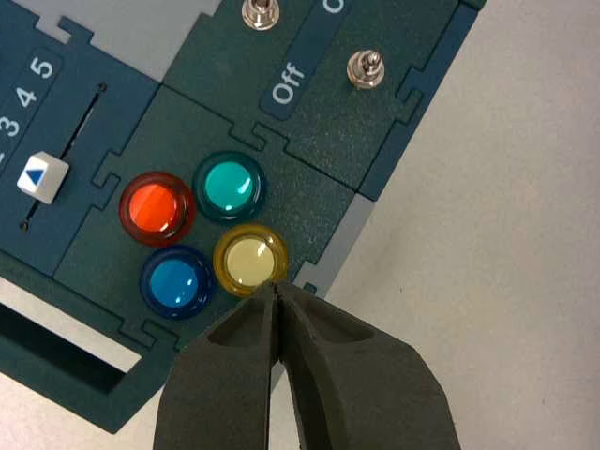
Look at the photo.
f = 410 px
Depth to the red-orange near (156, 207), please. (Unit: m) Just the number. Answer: 0.173
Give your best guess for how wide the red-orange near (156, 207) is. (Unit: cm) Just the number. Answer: 3.3
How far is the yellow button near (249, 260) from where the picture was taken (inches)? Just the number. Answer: 6.8
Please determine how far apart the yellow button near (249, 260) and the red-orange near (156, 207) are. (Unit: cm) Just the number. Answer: 4.6
